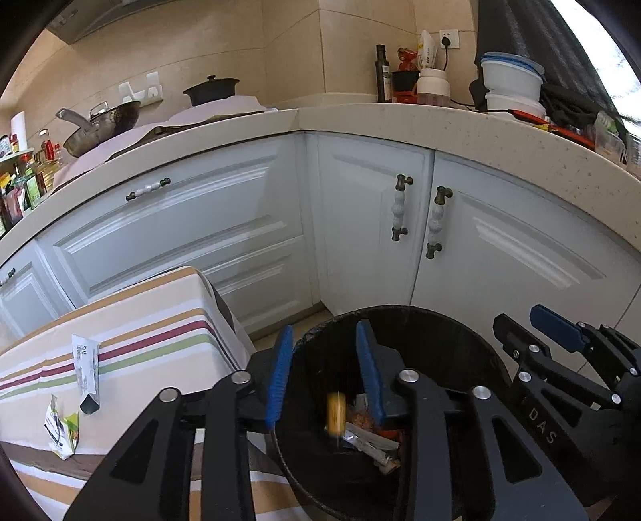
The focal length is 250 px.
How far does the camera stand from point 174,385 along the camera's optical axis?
6.27 inches

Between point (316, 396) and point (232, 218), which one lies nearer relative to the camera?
point (316, 396)

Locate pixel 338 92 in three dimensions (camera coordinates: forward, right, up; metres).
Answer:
(0.602, 0.045, 0.534)

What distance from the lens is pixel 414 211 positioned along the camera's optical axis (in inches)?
14.67

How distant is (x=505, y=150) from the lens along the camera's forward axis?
0.183 meters

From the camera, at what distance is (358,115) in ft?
1.179

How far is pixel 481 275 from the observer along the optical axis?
0.303m

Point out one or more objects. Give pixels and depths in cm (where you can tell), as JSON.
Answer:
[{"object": "white cabinets", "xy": [372, 224], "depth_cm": 48.7}, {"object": "striped tablecloth", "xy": [160, 320], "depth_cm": 22.0}, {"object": "white wrapper", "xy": [86, 370]}, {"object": "crumpled white-and-green packet", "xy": [62, 429]}]

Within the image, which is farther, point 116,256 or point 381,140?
point 116,256

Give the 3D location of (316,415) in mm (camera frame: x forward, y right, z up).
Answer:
(303, -11, -205)

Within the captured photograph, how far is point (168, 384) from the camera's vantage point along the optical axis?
160 mm

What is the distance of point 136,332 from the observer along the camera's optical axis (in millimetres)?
204

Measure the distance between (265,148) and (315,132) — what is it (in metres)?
0.131

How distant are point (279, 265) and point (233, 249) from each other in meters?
0.163

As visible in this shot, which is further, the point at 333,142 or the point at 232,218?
the point at 232,218

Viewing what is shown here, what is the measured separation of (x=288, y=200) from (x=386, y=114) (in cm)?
40.2

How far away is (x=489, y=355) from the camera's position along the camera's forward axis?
0.234m

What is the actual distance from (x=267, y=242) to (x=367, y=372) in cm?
64.2
